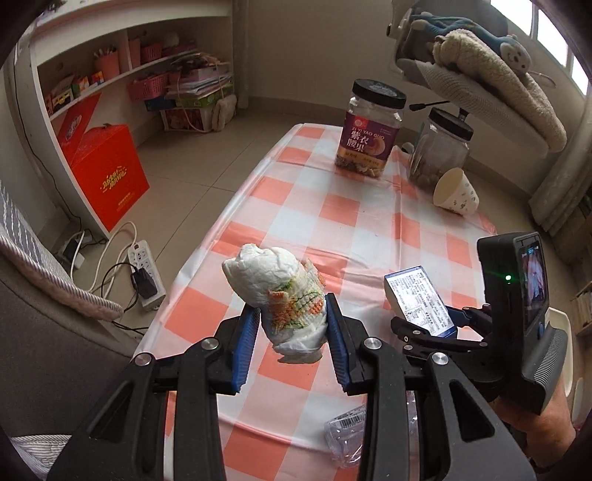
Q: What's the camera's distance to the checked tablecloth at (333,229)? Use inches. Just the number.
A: 12.4
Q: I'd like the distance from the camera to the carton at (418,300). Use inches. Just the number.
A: 8.1
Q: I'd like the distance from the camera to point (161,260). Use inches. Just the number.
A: 22.3
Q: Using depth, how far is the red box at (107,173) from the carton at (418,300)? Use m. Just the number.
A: 0.841
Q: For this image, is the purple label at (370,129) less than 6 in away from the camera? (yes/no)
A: no
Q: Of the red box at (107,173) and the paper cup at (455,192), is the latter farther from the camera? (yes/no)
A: no
